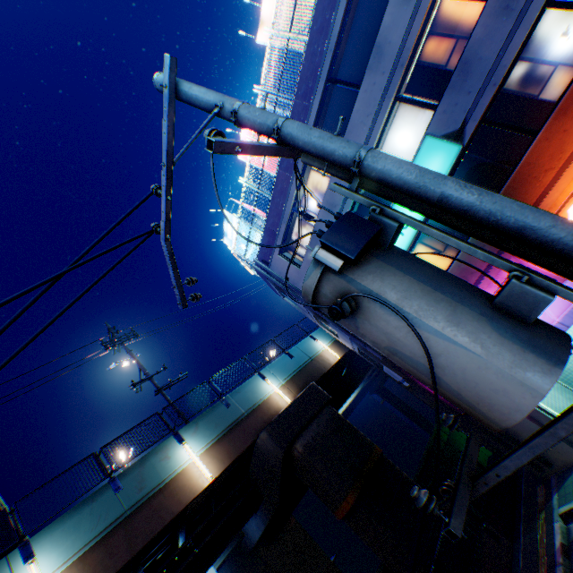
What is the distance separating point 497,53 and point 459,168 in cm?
317

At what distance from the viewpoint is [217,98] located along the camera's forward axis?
109 inches

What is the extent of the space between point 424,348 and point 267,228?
14793mm

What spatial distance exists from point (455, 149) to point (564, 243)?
987cm

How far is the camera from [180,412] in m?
13.0

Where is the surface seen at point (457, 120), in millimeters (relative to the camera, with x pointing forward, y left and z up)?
(9234, -5526, 5353)

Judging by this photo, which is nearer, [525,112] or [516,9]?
[516,9]

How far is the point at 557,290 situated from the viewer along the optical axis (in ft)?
5.38

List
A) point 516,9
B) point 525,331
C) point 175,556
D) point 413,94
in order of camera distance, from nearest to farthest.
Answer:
point 525,331 < point 516,9 < point 413,94 < point 175,556

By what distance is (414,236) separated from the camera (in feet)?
36.3

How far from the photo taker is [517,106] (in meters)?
8.75

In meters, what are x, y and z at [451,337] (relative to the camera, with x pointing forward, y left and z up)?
(1.78, -1.03, -0.32)

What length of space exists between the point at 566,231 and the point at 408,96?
11481 millimetres

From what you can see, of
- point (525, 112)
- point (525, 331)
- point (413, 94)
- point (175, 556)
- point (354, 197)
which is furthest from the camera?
point (175, 556)

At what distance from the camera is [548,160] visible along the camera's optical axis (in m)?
8.22

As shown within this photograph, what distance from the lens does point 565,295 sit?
162cm

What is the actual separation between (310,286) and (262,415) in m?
13.4

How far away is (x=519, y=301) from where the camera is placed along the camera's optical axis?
1729mm

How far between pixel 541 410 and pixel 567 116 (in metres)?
9.66

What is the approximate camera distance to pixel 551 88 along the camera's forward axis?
820 cm

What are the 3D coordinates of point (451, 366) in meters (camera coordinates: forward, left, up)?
(1.79, -1.03, -0.50)

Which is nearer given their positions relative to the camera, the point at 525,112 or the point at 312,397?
the point at 525,112
